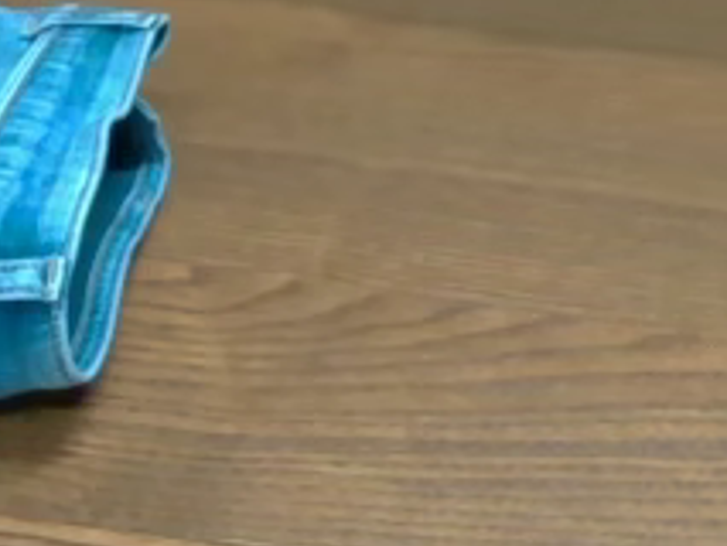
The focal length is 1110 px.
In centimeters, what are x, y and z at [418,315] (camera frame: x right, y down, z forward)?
(2.0, 1.5, 39.8)

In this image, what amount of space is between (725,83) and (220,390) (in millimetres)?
355

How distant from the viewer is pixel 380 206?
1.484 feet

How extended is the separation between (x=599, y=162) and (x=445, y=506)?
0.23 meters

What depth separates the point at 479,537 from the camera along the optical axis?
1.048 feet

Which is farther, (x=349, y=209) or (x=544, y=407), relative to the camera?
(x=349, y=209)

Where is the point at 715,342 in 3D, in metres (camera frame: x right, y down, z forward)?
(0.128, 0.025, 0.400)

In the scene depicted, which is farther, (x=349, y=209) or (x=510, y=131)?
(x=510, y=131)

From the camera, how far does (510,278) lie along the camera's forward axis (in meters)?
0.42

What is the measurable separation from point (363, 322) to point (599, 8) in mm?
291

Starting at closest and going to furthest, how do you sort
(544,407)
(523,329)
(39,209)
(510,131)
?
(39,209)
(544,407)
(523,329)
(510,131)

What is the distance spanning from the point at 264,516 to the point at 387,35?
336 millimetres

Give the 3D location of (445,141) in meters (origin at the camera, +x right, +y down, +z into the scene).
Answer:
(0.038, -0.060, 0.503)

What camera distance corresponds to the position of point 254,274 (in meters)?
0.41

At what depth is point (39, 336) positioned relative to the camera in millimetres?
296

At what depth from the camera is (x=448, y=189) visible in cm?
47.0

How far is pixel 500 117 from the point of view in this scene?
1.730 feet

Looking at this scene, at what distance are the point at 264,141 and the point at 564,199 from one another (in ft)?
0.44

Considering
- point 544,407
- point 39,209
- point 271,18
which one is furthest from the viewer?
point 271,18

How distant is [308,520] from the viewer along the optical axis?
31.9 cm

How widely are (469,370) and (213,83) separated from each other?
0.22m

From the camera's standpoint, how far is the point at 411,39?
0.59 meters
